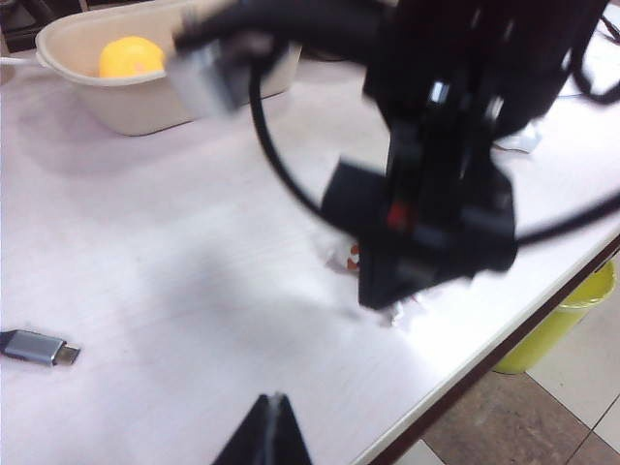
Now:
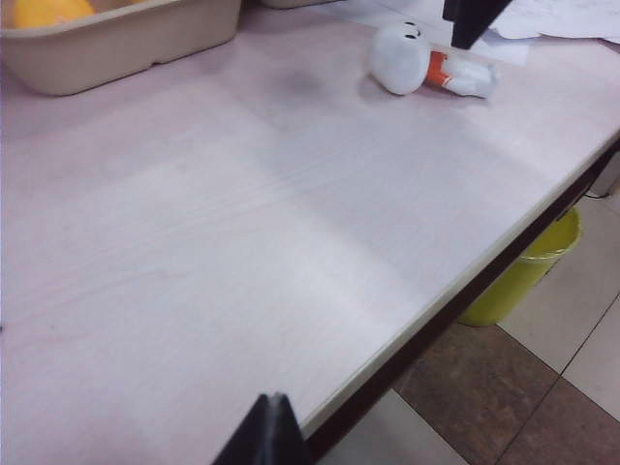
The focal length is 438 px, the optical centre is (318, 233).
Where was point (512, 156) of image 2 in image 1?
[556, 211]
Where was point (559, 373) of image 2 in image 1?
[590, 428]
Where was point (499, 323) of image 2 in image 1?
[528, 370]
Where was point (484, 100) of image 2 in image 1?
[529, 154]
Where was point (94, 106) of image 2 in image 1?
[164, 146]
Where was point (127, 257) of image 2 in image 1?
[192, 289]
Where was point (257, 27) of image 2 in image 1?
[311, 78]
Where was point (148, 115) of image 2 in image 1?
[212, 157]
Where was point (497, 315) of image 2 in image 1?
[527, 362]
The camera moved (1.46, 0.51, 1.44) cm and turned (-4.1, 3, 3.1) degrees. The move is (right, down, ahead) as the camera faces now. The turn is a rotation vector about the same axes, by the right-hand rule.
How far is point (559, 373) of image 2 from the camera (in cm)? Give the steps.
Same point in image 1: (590, 428)
Lens distortion: small
Corrected for the turn = (590, 428) rotated by (4.1, -3, -3.1) degrees = (561, 373)
Disparity in x = 561 - 559 = 2 px, too small to triangulate
Depth by eye ~ 92.3 cm
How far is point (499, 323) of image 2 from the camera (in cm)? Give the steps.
Same point in image 1: (528, 370)
Lens distortion: small
Corrected for the turn = (528, 370) rotated by (4.1, -3, -3.1) degrees = (503, 323)
Disparity in x = 503 - 499 = 4 px, too small to triangulate
Depth by eye ~ 99.0 cm
